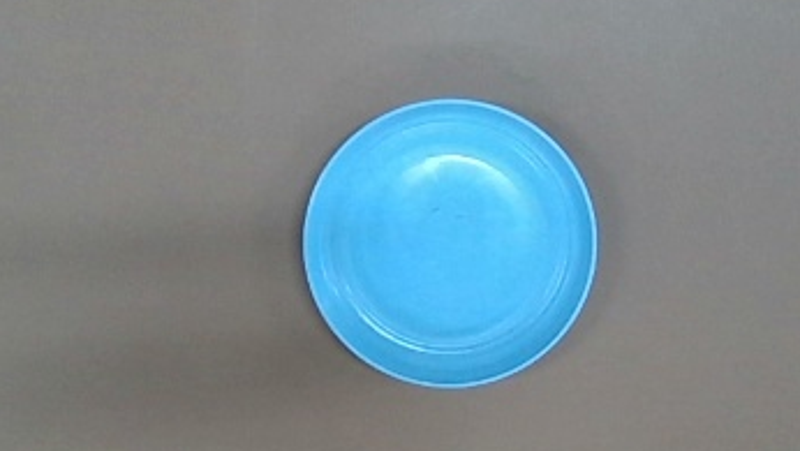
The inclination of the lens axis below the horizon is 80 deg.
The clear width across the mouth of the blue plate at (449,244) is 18 centimeters.
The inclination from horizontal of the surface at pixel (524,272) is 10 deg.
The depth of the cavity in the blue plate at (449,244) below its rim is 2 centimeters.
